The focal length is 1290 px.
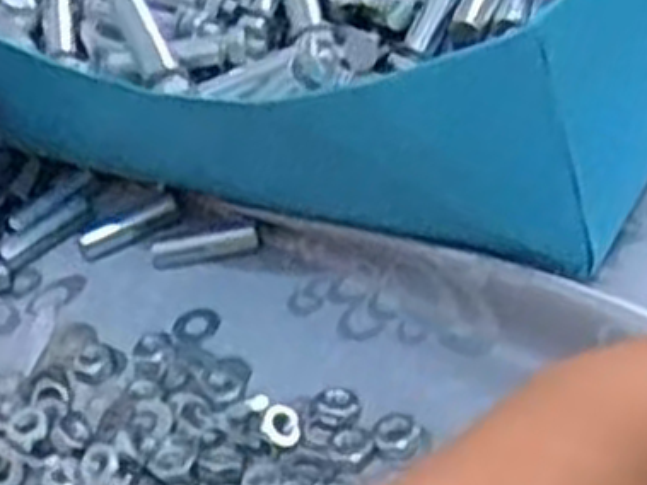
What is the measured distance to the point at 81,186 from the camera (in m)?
0.523

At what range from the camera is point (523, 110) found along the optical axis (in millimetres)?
385

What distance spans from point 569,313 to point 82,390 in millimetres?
161

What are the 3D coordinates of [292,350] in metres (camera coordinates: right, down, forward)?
(-0.010, 0.036, 0.431)

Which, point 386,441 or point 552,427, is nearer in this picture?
point 552,427

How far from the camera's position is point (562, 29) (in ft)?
1.224

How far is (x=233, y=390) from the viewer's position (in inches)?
16.48

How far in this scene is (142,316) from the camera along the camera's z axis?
46.2 centimetres

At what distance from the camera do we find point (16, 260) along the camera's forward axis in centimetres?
49.2

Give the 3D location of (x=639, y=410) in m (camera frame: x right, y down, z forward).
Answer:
(0.069, 0.037, 0.284)

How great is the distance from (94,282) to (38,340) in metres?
0.032

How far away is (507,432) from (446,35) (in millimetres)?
187

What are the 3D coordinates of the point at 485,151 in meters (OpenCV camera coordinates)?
(0.050, -0.028, 0.394)

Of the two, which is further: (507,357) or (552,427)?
(507,357)

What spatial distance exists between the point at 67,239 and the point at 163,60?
4.25 inches

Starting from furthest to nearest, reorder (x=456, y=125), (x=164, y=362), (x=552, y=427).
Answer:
(x=164, y=362) → (x=456, y=125) → (x=552, y=427)

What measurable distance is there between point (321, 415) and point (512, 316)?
68 millimetres

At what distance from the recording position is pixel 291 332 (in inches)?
17.31

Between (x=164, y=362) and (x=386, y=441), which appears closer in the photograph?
(x=386, y=441)

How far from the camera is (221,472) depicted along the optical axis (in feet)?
1.278

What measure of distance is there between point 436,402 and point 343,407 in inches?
1.13

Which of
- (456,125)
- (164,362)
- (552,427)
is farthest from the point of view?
(164,362)

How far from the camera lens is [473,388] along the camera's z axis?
408 millimetres
